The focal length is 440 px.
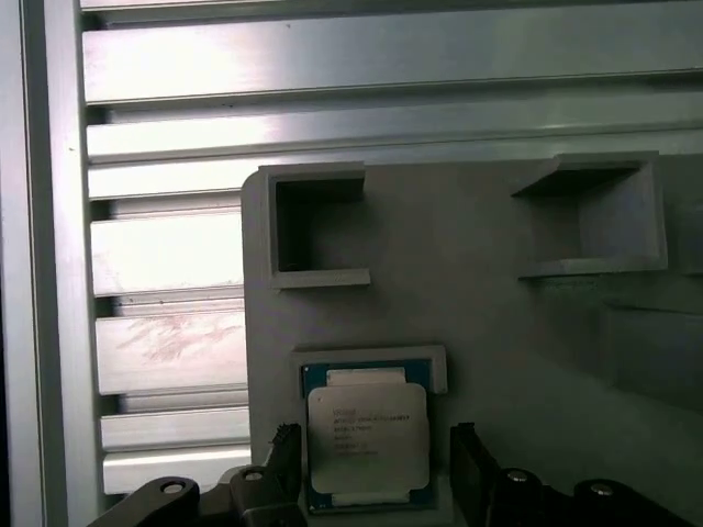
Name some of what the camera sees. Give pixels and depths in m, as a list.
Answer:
- cpu [367, 439]: 0.155 m

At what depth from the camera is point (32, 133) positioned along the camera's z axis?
0.178 m

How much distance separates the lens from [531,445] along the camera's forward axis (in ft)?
0.564

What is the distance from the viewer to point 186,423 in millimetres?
176

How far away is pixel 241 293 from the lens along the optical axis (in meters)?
0.178

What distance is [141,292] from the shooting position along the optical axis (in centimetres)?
17.8

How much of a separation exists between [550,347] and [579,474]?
0.052m

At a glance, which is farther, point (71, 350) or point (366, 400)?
point (71, 350)

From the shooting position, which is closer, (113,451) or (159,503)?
(159,503)

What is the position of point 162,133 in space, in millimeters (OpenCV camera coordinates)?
(-78, -57, 180)

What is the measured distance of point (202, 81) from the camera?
180mm

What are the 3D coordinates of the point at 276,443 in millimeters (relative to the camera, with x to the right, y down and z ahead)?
(-23, 55, 138)

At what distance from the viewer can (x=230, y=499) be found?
0.108 metres

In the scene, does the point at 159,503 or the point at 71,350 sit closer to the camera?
the point at 159,503

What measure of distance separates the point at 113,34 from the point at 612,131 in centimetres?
21.4

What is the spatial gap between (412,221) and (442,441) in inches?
3.41

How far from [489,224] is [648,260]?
0.056 metres

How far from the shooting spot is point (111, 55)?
0.180m
